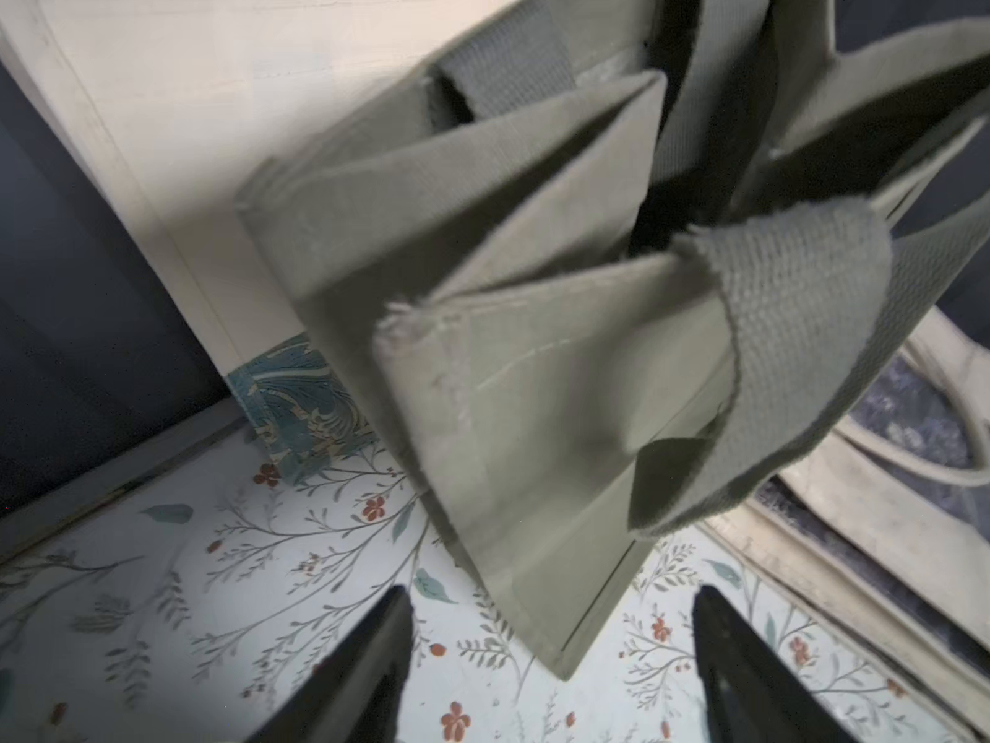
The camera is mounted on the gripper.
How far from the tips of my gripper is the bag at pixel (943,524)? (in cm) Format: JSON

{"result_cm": 38.6}

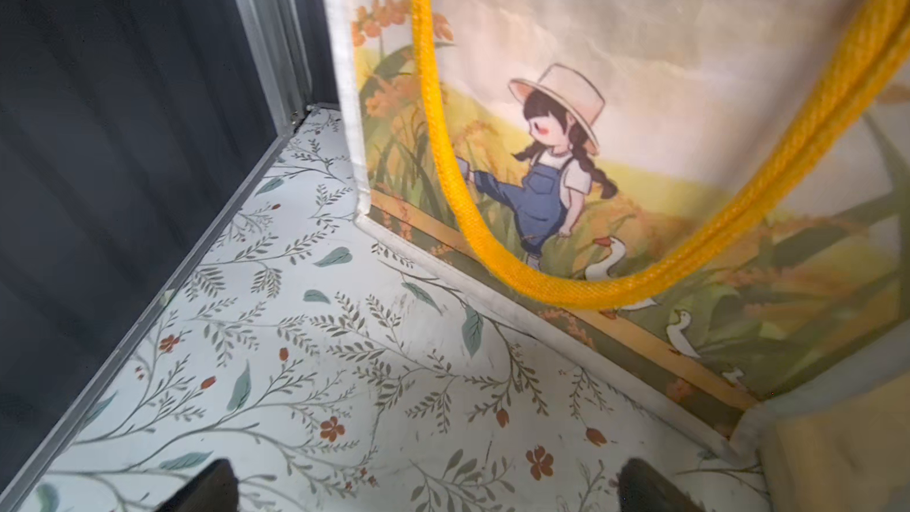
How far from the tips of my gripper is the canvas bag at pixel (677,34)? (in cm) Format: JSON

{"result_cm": 15.6}

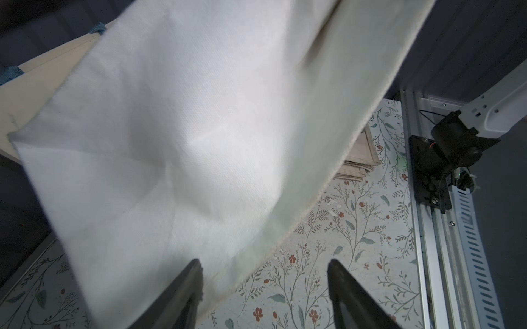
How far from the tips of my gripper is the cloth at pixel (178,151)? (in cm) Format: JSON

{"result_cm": 8.0}

